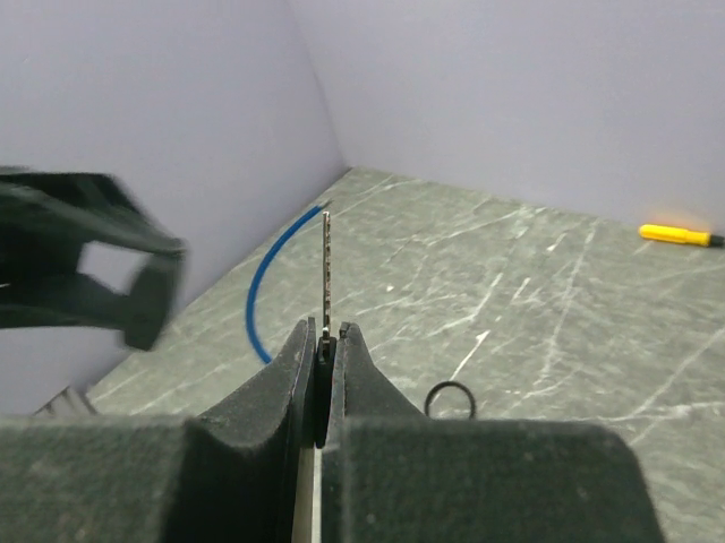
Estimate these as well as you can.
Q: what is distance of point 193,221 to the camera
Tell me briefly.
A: 89.5cm.
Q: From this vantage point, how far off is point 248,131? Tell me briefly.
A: Depth: 92.8cm.
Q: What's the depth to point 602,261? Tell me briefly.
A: 70.5cm from the camera.
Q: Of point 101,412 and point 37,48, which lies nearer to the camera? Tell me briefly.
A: Pretty sure it's point 37,48.
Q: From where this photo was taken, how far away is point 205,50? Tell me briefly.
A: Looks like 82.0cm.
